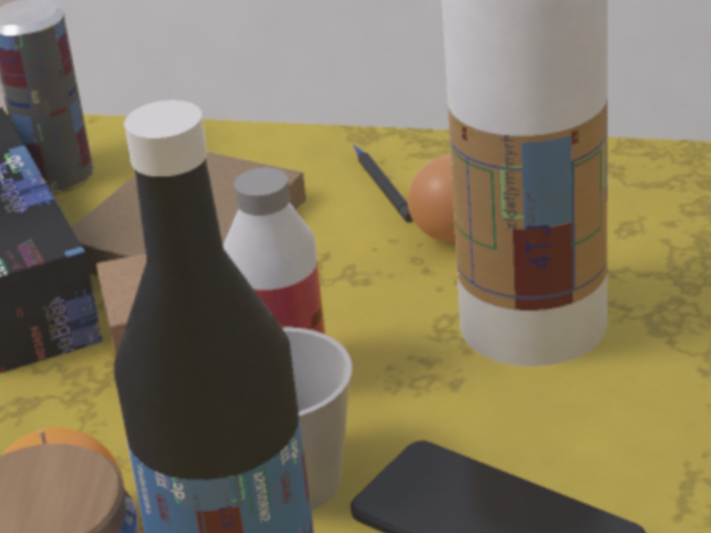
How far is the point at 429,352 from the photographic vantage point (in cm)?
101.1

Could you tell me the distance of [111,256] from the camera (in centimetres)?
109.2

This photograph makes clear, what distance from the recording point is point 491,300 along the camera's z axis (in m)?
0.977

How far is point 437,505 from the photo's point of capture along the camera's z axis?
886mm

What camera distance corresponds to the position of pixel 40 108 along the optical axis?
116.3 centimetres

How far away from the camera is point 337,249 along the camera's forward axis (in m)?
1.114

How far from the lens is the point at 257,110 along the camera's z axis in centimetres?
149.1

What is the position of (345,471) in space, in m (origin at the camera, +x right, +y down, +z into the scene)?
(-0.006, 0.113, 0.926)

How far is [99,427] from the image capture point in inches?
38.41

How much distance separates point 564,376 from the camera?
0.982 m
